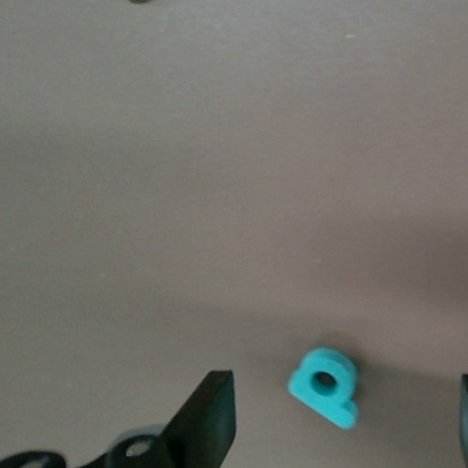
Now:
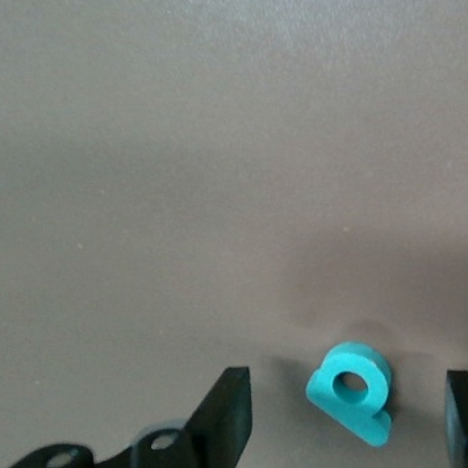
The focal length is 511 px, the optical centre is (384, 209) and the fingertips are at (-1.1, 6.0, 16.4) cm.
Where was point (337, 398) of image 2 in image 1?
[314, 391]
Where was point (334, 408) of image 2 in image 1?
[311, 399]
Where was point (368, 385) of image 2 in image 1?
[339, 382]
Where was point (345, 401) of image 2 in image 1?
[320, 394]
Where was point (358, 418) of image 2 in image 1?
[330, 407]
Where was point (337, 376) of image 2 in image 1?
[314, 374]
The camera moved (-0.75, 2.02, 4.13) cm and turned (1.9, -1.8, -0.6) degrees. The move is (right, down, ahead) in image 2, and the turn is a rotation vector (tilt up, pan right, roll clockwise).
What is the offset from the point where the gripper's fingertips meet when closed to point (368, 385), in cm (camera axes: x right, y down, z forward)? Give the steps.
Match in image 1: (339, 382)
Lens distortion: small
Corrected for the turn = (339, 382) rotated by (-1.9, 1.8, 0.6) degrees = (353, 400)
Parallax in x = 353 - 368 = -15 px
Pixels from centre = 353 - 384 = -31 px
Depth = (focal length × move right - pixels from centre × move ahead) / parallax = (511 × (-0.75) - (-31) × 4.13) / (-15) = (-383.25 - (-128.03)) / (-15) = -255.22 / (-15) = 17.0 cm
Right of the camera = (x - centre x) × depth / focal length = (368 - 384) × 17.0 / 511 = -0.5 cm
Down from the camera = (y - centre y) × depth / focal length = (385 - 209) × 17.0 / 511 = 5.9 cm
From the fingertips = (right, down, depth) - fingertips = (-0.5, 5.9, 17.0) - (-1.1, 6.0, 16.4) = (0.6, -0.1, 0.6) cm
Between the fingers? maybe
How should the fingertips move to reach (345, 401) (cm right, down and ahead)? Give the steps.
Match in image 1: (320, 394)
Lens distortion: small
Corrected for the turn = (320, 394) rotated by (-1.9, 1.8, 0.6) degrees = (334, 412)
Parallax in x = 334 - 345 = -11 px
Pixels from centre = 334 - 384 = -50 px
Depth = (focal length × move right - pixels from centre × move ahead) / parallax = (511 × (-0.75) - (-50) × 4.13) / (-11) = (-383.25 - (-206.5)) / (-11) = -176.75 / (-11) = 16.1 cm
Right of the camera = (x - centre x) × depth / focal length = (345 - 384) × 16.1 / 511 = -1.2 cm
Down from the camera = (y - centre y) × depth / focal length = (401 - 209) × 16.1 / 511 = 6.0 cm
From the fingertips = (right, down, depth) - fingertips = (-1.2, 6.0, 16.1) - (-1.1, 6.0, 16.4) = (-0.1, 0.0, -0.3) cm
Between the fingers? yes
